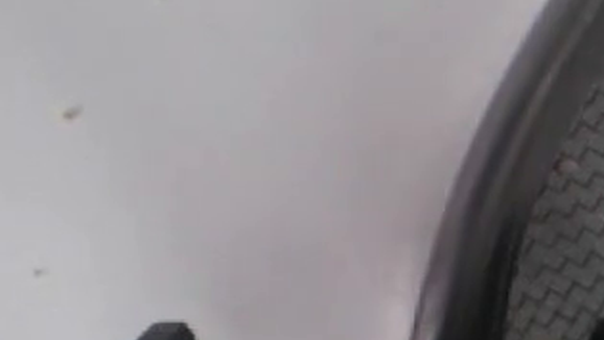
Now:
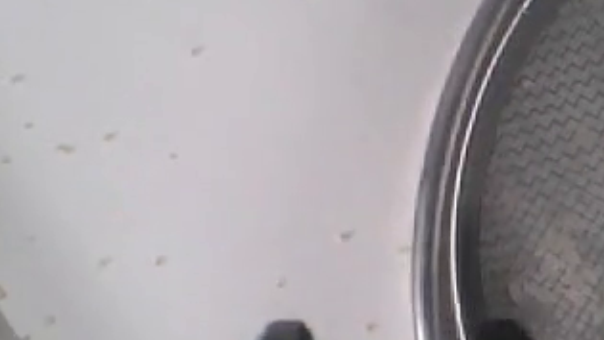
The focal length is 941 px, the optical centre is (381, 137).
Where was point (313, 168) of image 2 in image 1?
[246, 288]
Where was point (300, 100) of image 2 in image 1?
[225, 187]
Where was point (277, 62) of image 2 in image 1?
[189, 130]
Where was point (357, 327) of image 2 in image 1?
out of view
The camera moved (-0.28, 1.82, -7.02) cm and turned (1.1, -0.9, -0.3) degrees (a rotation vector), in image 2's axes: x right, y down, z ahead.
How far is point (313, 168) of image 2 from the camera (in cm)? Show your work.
In image 1: (246, 288)
Lens distortion: small
Without the rotation = (246, 288) rotated by (-1.1, 0.9, 0.3) degrees = (260, 306)
Shift in y = 306 - 168 = 138 px
Pixels from centre = 306 - 137 = 169 px
Depth = (focal length * move down - pixels from centre * move ahead) / shift = (941 * 1.82 - 169 * (-7.02)) / 138 = (1712.62 - (-1186.38)) / 138 = 2899 / 138 = 21.0 cm
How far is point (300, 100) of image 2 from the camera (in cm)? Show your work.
In image 1: (225, 187)
Lens distortion: small
Without the rotation = (225, 187) rotated by (-1.1, 0.9, 0.3) degrees = (240, 204)
Shift in y = 204 - 100 = 104 px
Pixels from centre = 204 - 137 = 67 px
Depth = (focal length * move down - pixels from centre * move ahead) / shift = (941 * 1.82 - 67 * (-7.02)) / 104 = (1712.62 - (-470.34)) / 104 = 2182.96 / 104 = 21.0 cm
